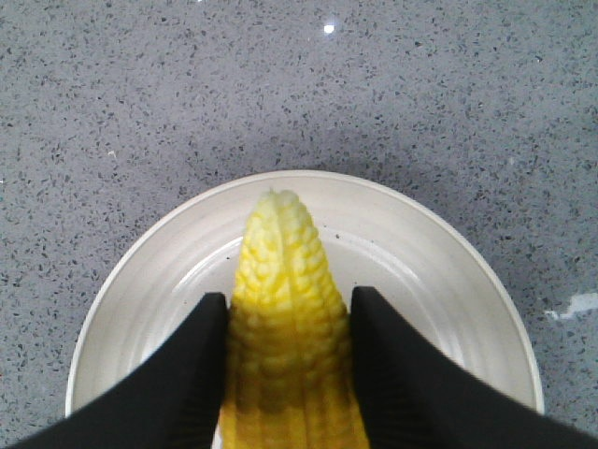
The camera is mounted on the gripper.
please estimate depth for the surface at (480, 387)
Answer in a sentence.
It's roughly 74 millimetres from the lens.
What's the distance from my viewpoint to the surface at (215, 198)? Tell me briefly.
214 millimetres or so.
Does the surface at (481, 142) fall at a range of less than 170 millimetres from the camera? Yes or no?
No
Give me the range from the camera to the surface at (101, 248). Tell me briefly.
Roughly 237 millimetres from the viewpoint.
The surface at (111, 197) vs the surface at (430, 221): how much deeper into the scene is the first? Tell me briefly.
Just about 36 millimetres.
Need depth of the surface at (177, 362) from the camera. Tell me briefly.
Roughly 83 millimetres from the viewpoint.
